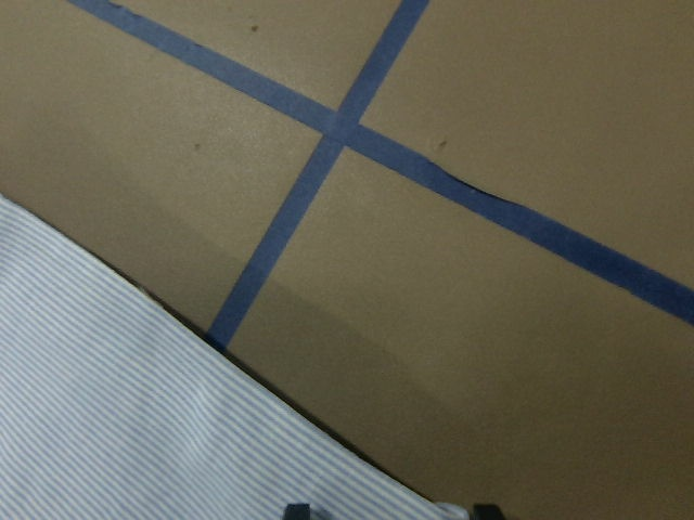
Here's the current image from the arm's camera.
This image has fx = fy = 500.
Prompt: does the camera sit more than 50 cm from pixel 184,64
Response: no

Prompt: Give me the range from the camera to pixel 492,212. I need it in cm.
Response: 17.5

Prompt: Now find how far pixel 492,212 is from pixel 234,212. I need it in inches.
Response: 3.9

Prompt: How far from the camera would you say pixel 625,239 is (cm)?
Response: 16.2

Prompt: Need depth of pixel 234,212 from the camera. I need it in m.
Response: 0.201

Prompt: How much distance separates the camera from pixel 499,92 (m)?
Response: 0.181

